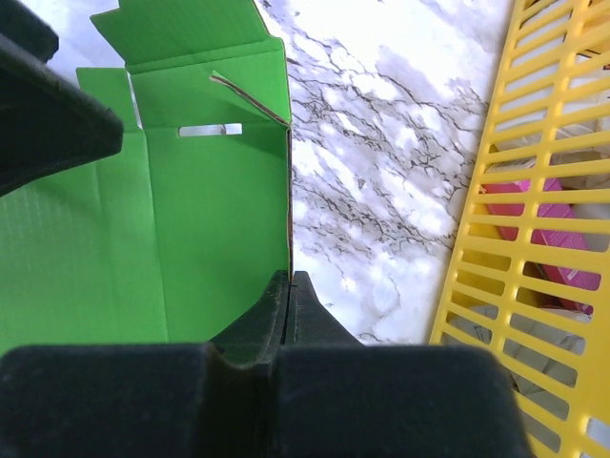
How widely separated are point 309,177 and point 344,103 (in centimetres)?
5.3

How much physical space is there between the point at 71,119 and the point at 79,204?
0.257 feet

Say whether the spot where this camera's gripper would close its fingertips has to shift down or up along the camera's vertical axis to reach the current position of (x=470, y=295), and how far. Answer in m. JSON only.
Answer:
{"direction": "down", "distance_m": 0.020}

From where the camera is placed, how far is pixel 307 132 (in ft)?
0.740

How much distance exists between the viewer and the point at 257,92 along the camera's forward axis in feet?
0.456

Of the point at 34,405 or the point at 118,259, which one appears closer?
the point at 34,405

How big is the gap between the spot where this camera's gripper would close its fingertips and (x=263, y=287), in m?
0.021

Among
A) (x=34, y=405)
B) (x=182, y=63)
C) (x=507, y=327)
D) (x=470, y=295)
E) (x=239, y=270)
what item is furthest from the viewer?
(x=470, y=295)

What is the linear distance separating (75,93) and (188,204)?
74 millimetres

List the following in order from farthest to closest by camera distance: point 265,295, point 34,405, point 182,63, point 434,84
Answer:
point 434,84 → point 182,63 → point 265,295 → point 34,405

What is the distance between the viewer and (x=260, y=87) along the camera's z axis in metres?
0.138

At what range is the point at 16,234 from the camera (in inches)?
6.44

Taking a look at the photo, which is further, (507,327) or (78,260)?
(507,327)

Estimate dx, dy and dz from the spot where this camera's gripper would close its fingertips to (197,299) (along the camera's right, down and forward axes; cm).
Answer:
(-4.7, 1.3, 3.1)

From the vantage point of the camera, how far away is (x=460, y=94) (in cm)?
26.8

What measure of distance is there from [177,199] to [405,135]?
158mm

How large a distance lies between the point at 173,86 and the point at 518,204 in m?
0.200

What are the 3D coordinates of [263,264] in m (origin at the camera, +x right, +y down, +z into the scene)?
(-0.019, 0.015, 0.162)

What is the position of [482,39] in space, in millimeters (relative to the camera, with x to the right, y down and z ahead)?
(129, -140, 272)

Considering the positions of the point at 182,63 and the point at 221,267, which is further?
the point at 221,267

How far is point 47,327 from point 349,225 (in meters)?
0.171

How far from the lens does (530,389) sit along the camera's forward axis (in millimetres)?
184

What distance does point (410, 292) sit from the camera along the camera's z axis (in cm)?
26.3

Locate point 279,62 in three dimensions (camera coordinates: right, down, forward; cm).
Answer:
(-1.0, -6.0, 13.3)

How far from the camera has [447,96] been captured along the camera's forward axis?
0.263 meters

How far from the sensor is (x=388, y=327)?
0.846ft

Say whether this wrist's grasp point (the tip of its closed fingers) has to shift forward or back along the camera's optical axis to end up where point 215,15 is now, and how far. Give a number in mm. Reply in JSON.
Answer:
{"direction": "back", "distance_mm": 23}
